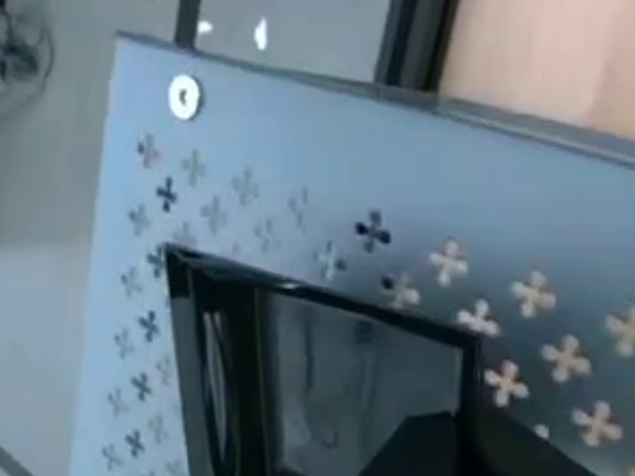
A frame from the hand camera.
Which object has the greater depth, the spot at pixel (547, 414) or the small square glossy black plate @ (311, 414)?
The small square glossy black plate @ (311, 414)
Which object has the greater depth, the spot at pixel (162, 162) or the spot at pixel (627, 367)?
The spot at pixel (162, 162)
Give an estimate of the distance between the spot at pixel (162, 162) and the small square glossy black plate @ (311, 414). (in inches)
2.3 inches
